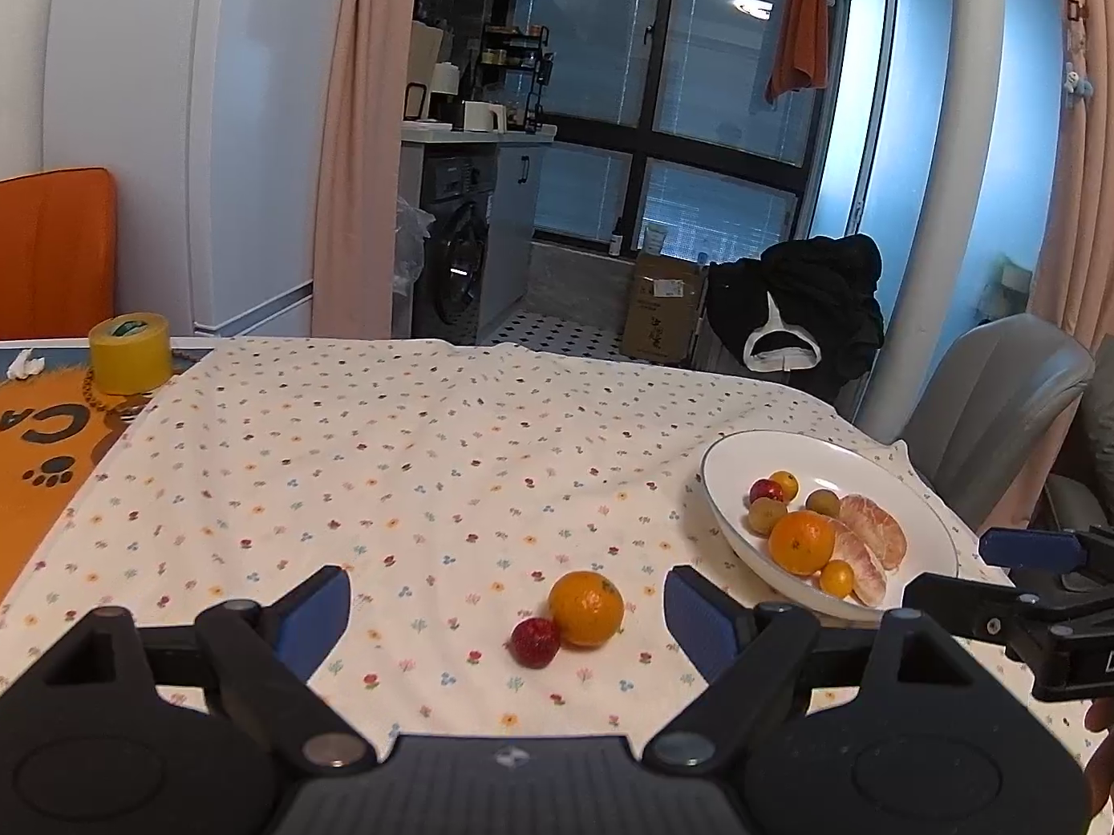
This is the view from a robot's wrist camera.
camera depth of the worktop (metres)	0.39
camera depth of the small red fruit (metres)	0.27
camera depth of the plate (metres)	0.43
